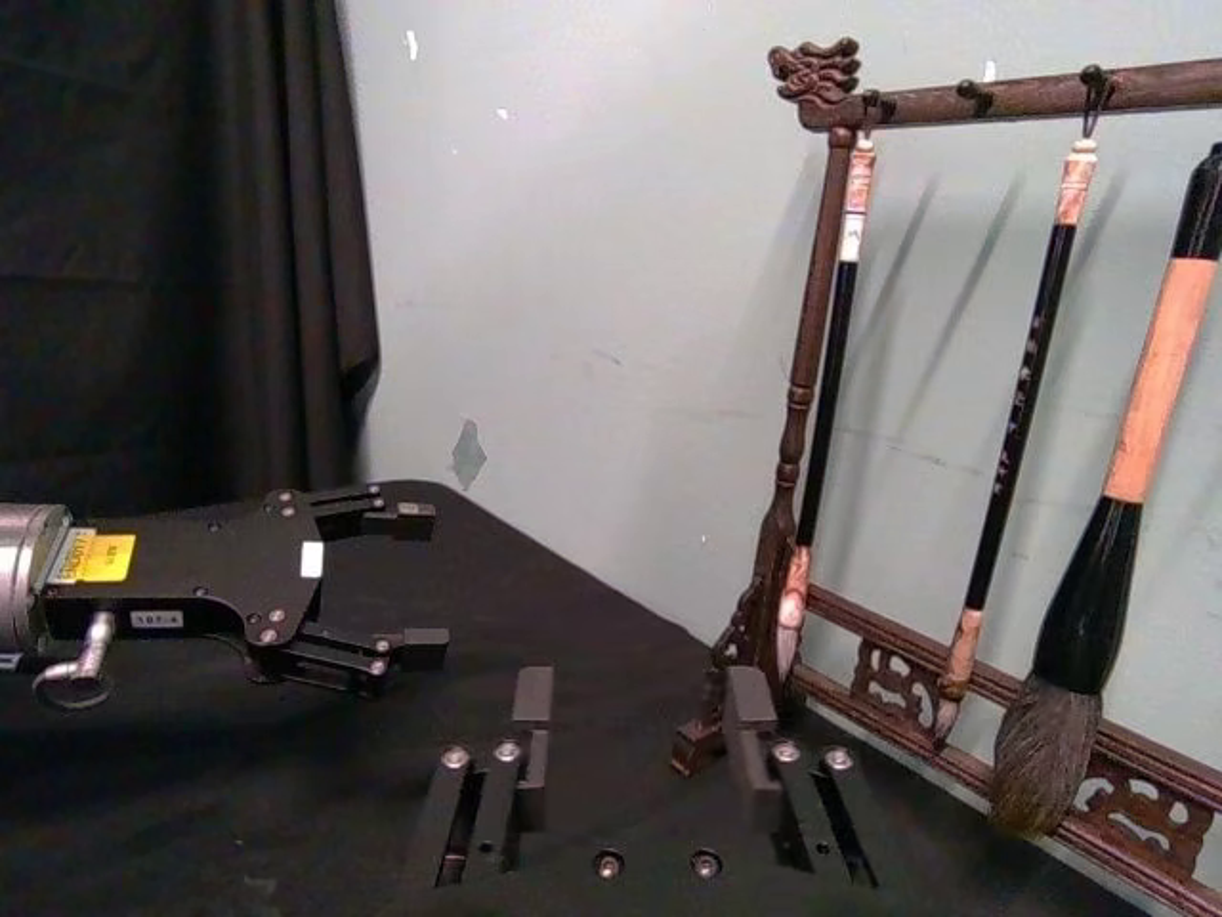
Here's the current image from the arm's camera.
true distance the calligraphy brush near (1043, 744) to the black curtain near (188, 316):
90.9 centimeters.
